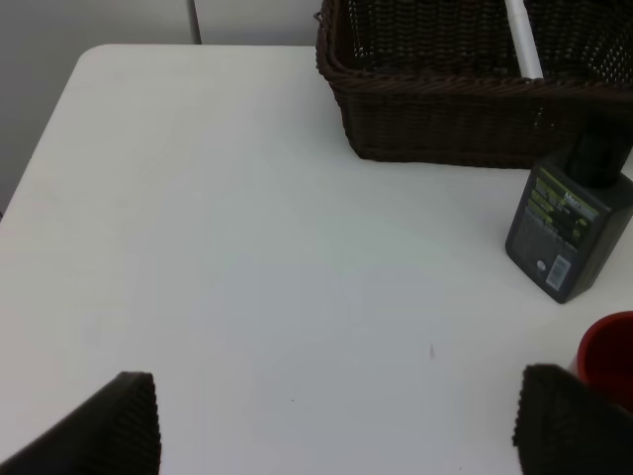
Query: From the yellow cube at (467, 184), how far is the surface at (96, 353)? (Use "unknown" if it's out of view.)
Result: unknown
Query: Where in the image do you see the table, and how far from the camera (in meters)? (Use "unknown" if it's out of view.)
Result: (197, 247), 0.485 meters
